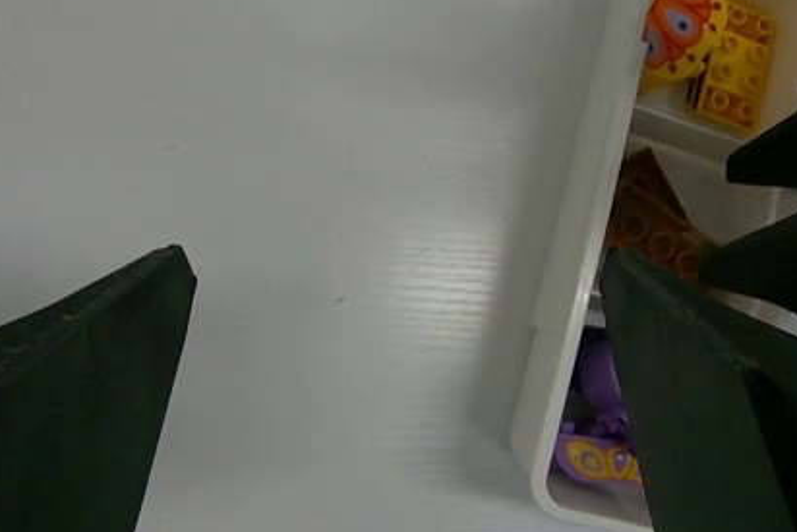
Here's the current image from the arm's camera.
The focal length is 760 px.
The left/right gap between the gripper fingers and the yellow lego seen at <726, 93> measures 16.0 centimetres to the right.
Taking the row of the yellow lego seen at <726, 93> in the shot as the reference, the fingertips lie below it.
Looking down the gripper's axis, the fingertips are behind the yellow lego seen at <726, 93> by 19.3 centimetres.
